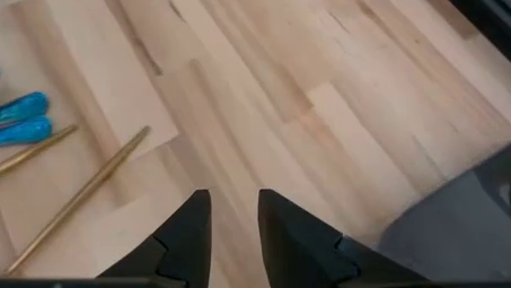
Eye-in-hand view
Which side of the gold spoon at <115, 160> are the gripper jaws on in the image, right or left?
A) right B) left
A) right
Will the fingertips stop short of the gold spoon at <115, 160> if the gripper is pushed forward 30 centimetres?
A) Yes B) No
B) No
